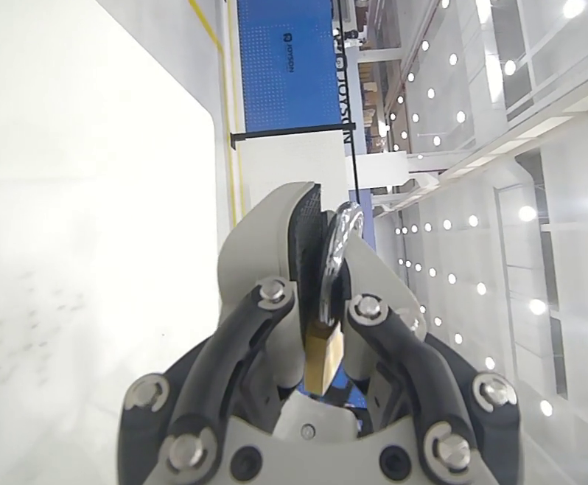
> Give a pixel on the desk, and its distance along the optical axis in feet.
x=18, y=124, 1 ft
